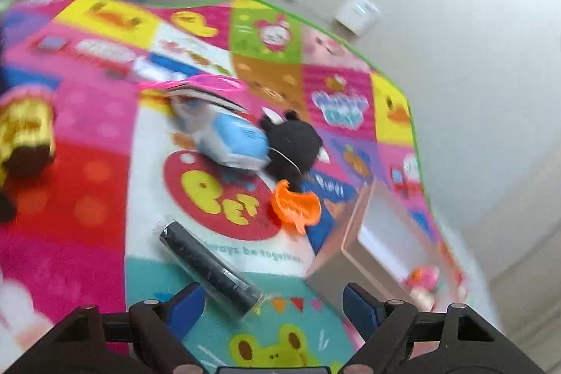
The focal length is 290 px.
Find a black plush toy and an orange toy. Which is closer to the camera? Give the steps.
Black plush toy: pixel (295, 143), depth: about 33.5 cm
Orange toy: pixel (300, 210), depth: about 30.0 cm
Depths: 30.0 < 33.5
Answer: orange toy
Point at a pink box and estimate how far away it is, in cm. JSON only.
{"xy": [354, 251], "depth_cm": 23.0}
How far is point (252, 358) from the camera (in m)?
0.171
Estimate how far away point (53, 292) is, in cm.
11.5
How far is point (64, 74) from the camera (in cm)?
22.2
